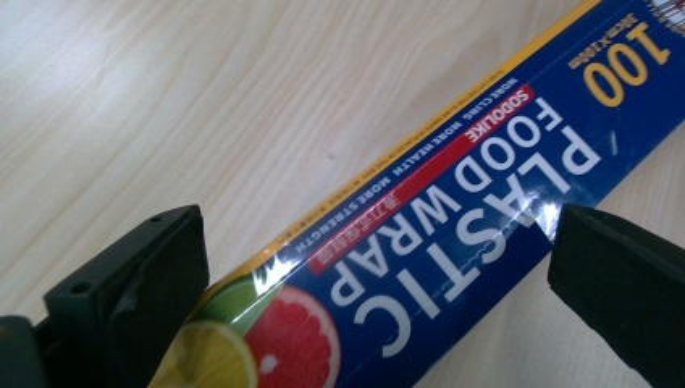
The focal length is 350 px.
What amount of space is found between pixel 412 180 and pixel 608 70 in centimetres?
8.0

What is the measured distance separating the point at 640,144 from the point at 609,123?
0.038ft

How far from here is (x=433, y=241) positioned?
0.340 feet

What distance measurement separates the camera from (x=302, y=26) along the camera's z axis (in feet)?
0.601

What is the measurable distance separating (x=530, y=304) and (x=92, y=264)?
0.470ft

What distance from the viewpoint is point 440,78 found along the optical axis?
0.173m

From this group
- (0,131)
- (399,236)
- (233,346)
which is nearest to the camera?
(233,346)

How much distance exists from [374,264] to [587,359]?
9.7cm

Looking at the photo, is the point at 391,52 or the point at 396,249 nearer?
the point at 396,249

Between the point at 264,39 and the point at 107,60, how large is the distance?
7.9cm

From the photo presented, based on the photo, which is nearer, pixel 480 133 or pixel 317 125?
pixel 480 133

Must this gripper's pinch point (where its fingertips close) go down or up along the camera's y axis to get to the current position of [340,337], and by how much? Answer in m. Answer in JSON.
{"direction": "down", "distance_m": 0.028}

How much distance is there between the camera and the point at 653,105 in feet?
0.382

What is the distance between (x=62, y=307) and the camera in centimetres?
5.3

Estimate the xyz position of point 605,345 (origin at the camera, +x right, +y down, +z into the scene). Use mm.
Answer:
(100, 57, 132)

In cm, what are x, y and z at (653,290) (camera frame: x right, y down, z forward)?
(5.6, 1.7, 6.3)

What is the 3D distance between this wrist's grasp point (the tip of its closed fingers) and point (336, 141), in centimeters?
5.8

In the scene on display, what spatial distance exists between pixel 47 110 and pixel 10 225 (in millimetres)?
56

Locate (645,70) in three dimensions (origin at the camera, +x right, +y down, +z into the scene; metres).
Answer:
(0.104, -0.043, 0.120)

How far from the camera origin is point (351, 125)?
0.164 meters

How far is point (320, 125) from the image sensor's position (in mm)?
164

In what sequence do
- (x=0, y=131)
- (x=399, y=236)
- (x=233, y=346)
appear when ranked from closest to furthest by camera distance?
(x=233, y=346) → (x=399, y=236) → (x=0, y=131)

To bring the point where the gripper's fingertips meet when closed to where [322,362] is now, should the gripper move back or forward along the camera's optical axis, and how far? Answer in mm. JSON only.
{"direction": "back", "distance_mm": 29}

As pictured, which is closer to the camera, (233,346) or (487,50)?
(233,346)

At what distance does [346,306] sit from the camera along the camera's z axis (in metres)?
0.087

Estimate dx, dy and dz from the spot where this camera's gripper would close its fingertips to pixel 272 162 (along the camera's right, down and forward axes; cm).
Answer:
(-4.1, -2.2, 4.4)

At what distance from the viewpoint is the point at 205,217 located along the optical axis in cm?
14.9
